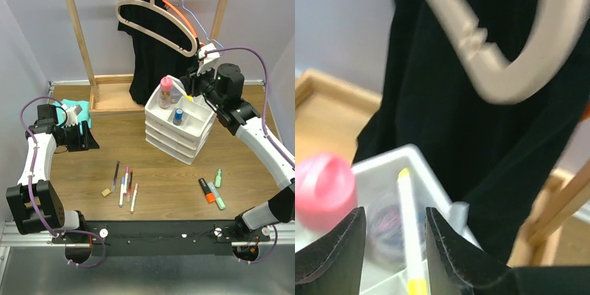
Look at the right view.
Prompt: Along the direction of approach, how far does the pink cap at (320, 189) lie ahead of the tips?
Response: 2.6 cm along the approach axis.

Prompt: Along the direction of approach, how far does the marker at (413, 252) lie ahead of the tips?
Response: 2.0 cm along the approach axis.

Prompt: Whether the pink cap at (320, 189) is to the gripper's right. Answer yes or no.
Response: No

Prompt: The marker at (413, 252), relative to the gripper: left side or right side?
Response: Right, as far as I can tell.

